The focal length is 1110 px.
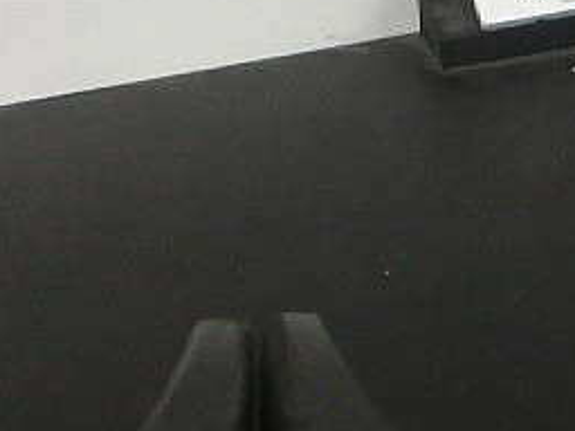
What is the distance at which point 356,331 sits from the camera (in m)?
0.53

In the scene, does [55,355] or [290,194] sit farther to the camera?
[290,194]

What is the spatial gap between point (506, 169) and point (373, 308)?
0.15 m

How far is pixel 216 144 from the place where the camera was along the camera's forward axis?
2.426 ft

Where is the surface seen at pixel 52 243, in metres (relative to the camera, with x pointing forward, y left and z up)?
(0.648, 0.136, -0.016)

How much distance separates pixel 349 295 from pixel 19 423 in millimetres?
168

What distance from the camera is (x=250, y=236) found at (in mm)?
623

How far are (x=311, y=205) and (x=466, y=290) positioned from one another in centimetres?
13.2

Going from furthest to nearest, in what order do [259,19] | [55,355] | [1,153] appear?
[259,19], [1,153], [55,355]

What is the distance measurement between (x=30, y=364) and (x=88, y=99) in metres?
0.35

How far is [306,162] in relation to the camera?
0.69 meters

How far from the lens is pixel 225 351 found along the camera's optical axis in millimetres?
108

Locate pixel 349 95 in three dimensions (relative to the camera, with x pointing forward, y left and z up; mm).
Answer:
(777, -44, 84)

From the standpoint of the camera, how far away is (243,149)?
0.73m

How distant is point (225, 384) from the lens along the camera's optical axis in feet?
0.33

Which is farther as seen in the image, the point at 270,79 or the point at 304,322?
the point at 270,79

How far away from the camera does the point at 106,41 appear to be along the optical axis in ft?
2.81

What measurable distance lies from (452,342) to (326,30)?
414 mm

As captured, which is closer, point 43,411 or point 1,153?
point 43,411

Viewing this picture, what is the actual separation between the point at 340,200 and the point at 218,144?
128 mm

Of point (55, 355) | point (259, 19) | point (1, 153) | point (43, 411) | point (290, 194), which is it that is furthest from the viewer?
point (259, 19)

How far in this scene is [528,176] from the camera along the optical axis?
638 mm

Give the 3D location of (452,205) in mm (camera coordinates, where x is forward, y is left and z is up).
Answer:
(621, -91, 6)
